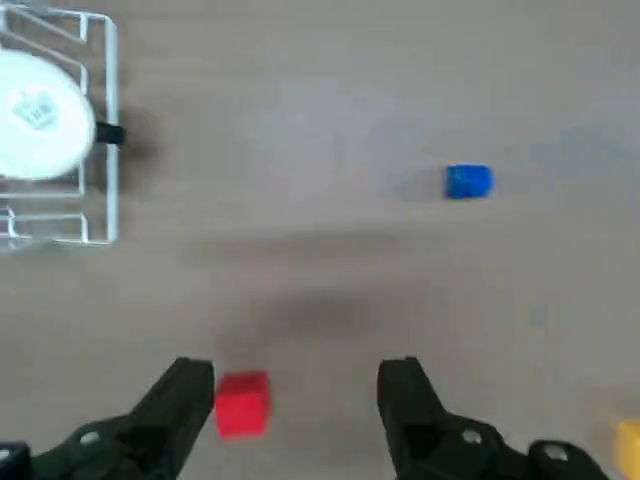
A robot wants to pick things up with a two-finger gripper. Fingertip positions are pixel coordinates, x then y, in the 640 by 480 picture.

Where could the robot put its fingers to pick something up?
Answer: [[435, 194], [493, 169]]

